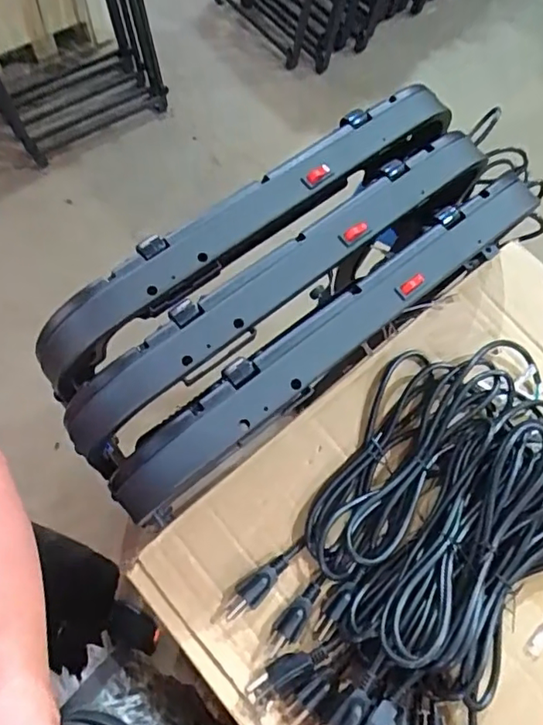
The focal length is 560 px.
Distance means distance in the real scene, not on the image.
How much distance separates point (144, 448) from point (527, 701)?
382 mm

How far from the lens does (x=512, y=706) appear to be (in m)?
0.47

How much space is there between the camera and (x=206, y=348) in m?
0.43

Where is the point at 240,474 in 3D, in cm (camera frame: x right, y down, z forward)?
(-2.9, 10.7, 53.9)

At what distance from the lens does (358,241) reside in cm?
47.7

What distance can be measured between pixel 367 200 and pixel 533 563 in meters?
0.35

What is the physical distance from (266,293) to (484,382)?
0.25m

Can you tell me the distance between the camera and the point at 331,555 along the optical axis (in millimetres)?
513

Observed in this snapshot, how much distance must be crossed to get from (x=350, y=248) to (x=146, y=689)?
441mm

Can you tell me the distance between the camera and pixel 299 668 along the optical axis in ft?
1.50

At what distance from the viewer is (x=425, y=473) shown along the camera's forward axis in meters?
0.54

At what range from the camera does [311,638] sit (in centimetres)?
50.1

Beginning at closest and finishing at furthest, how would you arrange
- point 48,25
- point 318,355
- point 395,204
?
point 318,355 < point 395,204 < point 48,25

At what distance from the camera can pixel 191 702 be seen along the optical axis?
548 millimetres

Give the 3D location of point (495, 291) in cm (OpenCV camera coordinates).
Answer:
(24.7, -7.8, 61.9)

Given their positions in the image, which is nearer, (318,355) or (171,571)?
(318,355)

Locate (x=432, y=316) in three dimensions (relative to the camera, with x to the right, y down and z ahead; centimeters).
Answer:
(17.1, -4.9, 59.5)

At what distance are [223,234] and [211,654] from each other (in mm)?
354

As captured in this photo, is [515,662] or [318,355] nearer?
[318,355]

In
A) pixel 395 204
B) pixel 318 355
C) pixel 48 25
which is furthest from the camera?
pixel 48 25

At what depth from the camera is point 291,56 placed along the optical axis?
1799mm

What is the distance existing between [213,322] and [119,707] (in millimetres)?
353
